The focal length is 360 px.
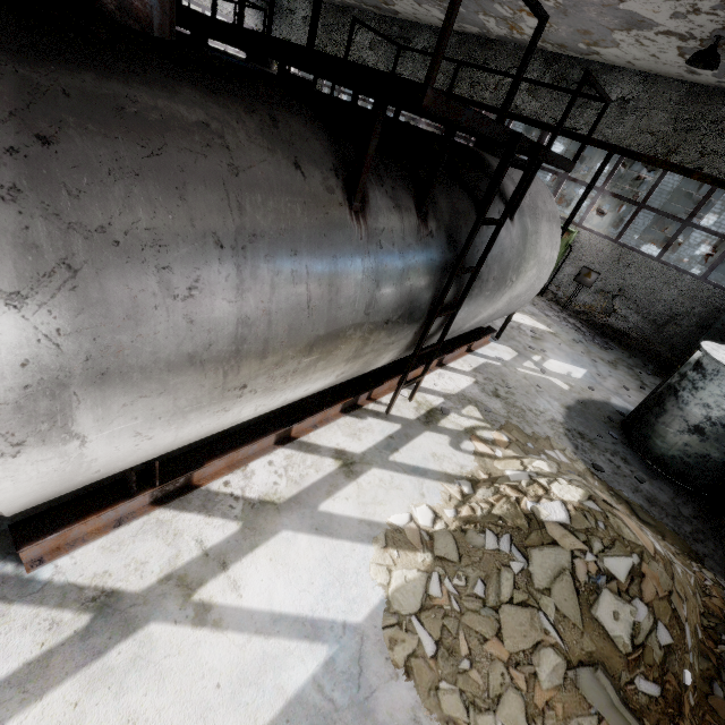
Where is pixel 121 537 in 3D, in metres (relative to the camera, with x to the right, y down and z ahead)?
(-2.23, 1.62, 3.36)

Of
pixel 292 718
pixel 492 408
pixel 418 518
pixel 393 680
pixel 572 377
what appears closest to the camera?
pixel 292 718

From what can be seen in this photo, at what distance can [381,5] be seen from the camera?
1415 cm

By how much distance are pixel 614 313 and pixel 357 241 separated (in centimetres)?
1288

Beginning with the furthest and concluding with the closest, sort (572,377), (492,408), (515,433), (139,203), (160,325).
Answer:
(572,377) → (492,408) → (515,433) → (160,325) → (139,203)

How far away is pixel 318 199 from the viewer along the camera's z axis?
287 centimetres

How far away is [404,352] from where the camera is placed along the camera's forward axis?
5.16m

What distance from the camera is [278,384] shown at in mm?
3264

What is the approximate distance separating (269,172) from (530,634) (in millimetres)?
4722

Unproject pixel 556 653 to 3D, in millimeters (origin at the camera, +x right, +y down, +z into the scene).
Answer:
(1853, 2771, 3457)

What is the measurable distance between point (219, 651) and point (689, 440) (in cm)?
794

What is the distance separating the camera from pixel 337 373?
13.2ft

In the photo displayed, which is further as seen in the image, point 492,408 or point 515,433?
point 492,408

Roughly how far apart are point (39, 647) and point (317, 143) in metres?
4.38

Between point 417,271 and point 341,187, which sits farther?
point 417,271

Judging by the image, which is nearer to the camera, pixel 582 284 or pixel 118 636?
pixel 118 636

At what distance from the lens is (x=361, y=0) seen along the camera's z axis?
14547 mm

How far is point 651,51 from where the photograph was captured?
9109 mm

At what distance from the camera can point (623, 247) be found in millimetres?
11969

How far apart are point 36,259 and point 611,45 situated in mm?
13977

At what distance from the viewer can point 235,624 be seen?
10.2 feet

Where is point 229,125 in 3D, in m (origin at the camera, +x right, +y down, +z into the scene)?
(-0.89, -1.58, 2.42)

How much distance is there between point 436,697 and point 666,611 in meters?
2.61
